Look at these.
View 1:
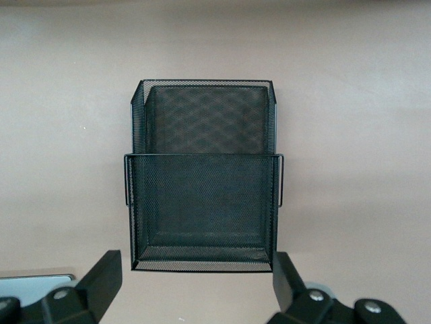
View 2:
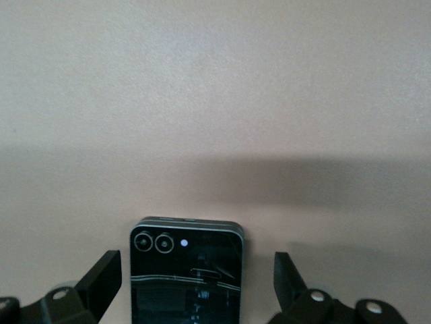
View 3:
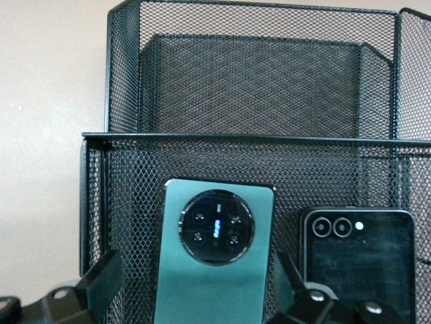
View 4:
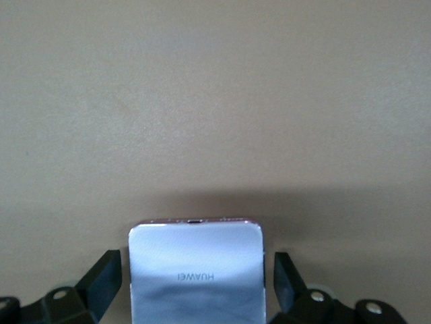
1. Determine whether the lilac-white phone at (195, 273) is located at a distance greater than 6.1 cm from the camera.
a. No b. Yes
b
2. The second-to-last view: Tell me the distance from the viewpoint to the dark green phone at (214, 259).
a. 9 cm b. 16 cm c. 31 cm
b
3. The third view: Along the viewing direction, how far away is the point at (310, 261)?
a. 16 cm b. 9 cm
a
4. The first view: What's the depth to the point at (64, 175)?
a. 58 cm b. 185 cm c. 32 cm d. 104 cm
a
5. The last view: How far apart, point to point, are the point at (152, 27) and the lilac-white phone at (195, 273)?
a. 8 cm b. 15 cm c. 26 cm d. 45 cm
b
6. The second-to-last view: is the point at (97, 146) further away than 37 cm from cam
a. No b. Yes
a
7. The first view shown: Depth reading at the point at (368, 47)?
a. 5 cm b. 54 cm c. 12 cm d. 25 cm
b
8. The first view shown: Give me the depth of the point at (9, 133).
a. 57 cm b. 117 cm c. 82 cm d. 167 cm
a
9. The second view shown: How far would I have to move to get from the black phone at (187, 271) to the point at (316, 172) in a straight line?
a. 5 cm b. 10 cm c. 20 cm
b
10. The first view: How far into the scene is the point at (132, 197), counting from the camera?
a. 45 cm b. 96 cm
a
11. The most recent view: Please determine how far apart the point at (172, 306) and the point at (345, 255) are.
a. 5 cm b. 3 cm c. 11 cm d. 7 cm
c
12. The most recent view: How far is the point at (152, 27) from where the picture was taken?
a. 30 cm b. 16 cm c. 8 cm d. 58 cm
b
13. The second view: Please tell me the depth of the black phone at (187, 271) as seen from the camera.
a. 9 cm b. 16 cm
b
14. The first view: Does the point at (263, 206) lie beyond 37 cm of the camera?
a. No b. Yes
b
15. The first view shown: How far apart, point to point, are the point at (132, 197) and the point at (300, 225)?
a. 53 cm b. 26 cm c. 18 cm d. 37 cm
d
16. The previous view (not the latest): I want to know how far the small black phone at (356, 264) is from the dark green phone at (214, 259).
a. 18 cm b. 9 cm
b
